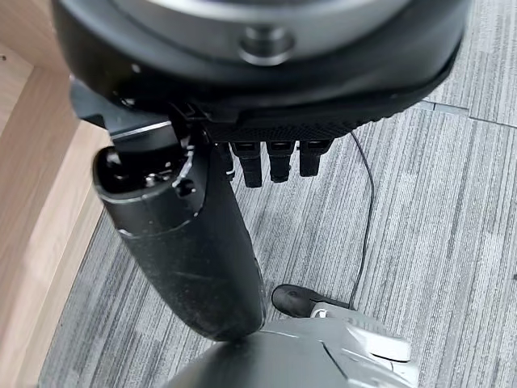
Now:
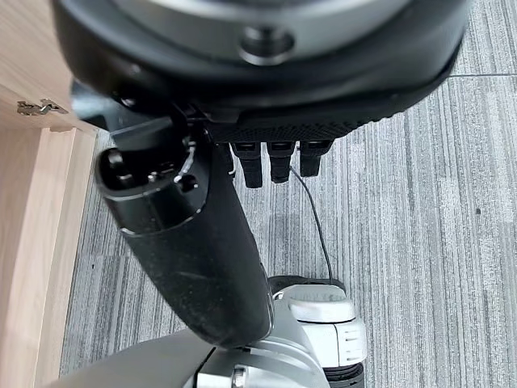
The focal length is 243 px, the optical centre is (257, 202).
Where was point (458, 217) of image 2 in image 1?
[493, 277]
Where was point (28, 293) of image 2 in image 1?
[52, 235]
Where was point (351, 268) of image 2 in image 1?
[369, 299]
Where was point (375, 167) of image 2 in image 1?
[421, 203]
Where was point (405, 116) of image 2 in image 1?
[467, 158]
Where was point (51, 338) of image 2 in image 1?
[62, 283]
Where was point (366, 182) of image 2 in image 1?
[408, 216]
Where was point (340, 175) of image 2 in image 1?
[383, 202]
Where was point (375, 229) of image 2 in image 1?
[404, 267]
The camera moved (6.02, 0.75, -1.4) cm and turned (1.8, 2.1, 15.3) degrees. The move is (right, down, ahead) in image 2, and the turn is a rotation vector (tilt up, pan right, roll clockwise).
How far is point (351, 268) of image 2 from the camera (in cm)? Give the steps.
In image 1: (369, 299)
Lens distortion: small
Corrected for the turn = (369, 299) rotated by (-1.8, -2.1, -15.3) degrees = (382, 274)
Disparity in x = 382 - 351 = 31 px
Pixels from centre = 382 - 257 = 125 px
Depth = (focal length * move right - pixels from centre * move ahead) / disparity = (243 * 6.02 - 125 * (-1.4)) / 31 = (1462.86 - (-175)) / 31 = 1637.86 / 31 = 52.8 cm
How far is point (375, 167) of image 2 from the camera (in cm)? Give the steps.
In image 1: (421, 203)
Lens distortion: small
Corrected for the turn = (421, 203) rotated by (-1.8, -2.1, -15.3) degrees = (404, 169)
Disparity in x = 404 - 375 = 29 px
Pixels from centre = 404 - 257 = 147 px
Depth = (focal length * move right - pixels from centre * move ahead) / disparity = (243 * 6.02 - 147 * (-1.4)) / 29 = (1462.86 - (-205.8)) / 29 = 1668.66 / 29 = 57.5 cm
